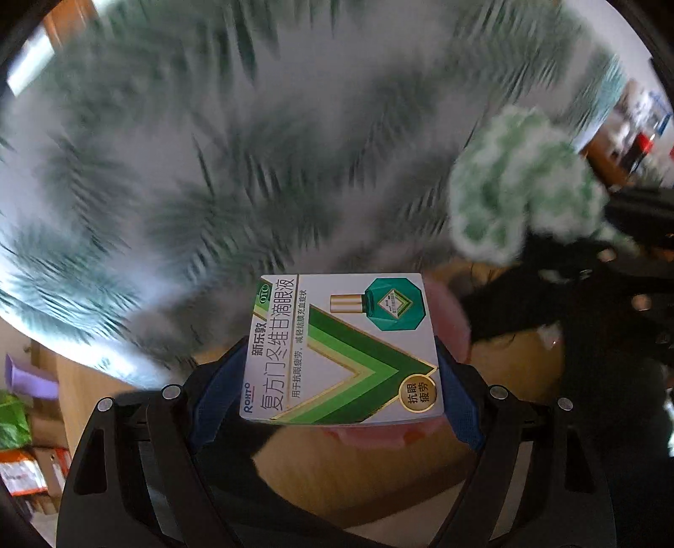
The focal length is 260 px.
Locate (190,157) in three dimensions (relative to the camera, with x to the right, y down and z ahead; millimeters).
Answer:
(-80, -66, 118)

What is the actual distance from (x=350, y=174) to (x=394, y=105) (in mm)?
62

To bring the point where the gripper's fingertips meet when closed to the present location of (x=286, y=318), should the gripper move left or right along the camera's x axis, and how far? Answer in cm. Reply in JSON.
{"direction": "left", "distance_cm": 2.0}

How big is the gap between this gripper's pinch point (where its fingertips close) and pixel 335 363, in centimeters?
3.6

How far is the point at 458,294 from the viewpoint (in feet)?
2.28

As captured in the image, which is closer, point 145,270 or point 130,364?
point 145,270

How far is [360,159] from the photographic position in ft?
0.55

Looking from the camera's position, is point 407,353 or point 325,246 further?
point 325,246

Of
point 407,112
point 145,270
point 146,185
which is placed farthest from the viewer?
point 145,270

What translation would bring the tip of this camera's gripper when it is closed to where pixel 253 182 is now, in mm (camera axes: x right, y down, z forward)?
(-52, -95, 25)

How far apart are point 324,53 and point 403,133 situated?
3.33 inches

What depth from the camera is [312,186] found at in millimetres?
179

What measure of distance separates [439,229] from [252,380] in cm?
29.2

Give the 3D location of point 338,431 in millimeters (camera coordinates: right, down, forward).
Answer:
(7, 242, 350)

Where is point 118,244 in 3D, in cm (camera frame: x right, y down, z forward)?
(-15.7, -2.2, 13.9)

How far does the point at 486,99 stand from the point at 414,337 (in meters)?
0.18

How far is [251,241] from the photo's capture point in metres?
0.21

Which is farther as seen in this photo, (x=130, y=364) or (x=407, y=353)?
(x=130, y=364)

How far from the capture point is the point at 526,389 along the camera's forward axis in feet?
1.92

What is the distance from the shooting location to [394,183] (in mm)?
204

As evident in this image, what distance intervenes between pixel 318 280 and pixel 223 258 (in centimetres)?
13.5

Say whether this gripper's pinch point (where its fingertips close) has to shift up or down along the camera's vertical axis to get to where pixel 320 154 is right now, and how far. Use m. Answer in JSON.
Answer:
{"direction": "up", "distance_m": 0.112}

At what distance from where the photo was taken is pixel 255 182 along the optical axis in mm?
156

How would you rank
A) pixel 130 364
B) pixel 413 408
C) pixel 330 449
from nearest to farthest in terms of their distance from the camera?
pixel 413 408 < pixel 130 364 < pixel 330 449

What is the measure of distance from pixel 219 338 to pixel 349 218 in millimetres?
244

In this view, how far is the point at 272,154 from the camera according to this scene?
0.461 ft

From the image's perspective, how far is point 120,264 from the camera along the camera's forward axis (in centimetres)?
15.4
